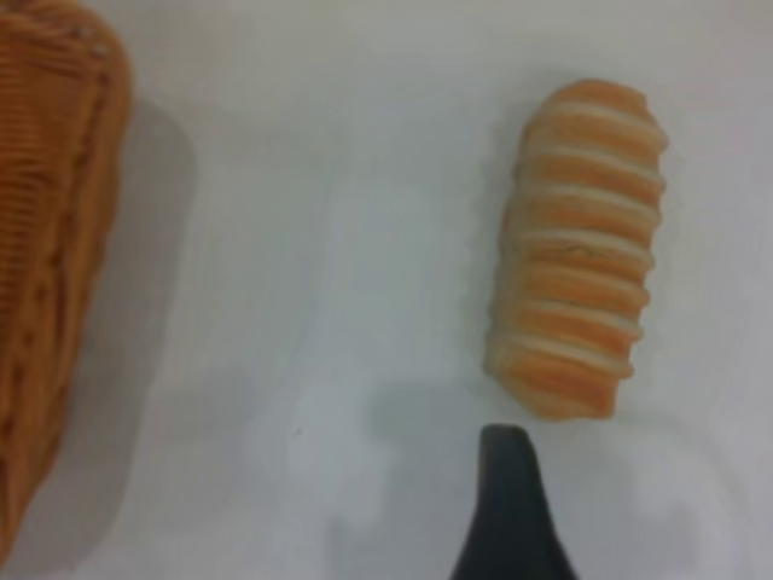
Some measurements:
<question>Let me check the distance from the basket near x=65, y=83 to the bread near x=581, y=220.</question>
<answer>about 199 millimetres</answer>
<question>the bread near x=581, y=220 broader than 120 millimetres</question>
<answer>no</answer>
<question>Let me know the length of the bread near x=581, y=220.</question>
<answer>about 145 millimetres</answer>
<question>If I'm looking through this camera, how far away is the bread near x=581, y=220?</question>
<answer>about 293 millimetres</answer>
